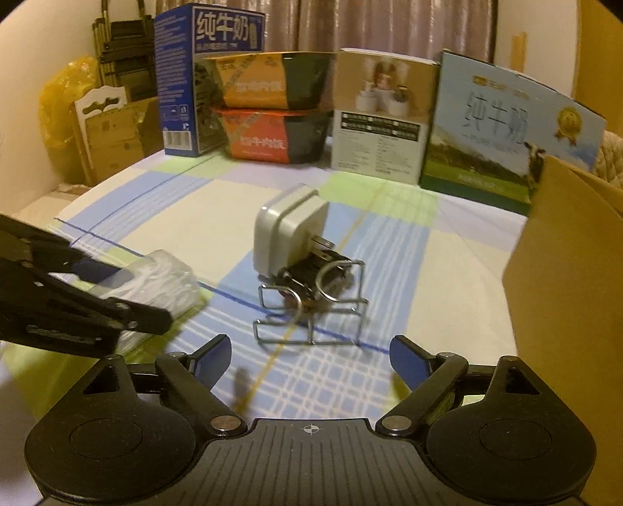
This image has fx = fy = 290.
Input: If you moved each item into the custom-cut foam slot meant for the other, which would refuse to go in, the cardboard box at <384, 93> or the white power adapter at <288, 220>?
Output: the cardboard box
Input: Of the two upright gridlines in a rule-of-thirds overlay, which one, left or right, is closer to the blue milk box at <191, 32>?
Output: left
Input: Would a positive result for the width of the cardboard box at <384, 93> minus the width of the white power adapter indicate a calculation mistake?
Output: no
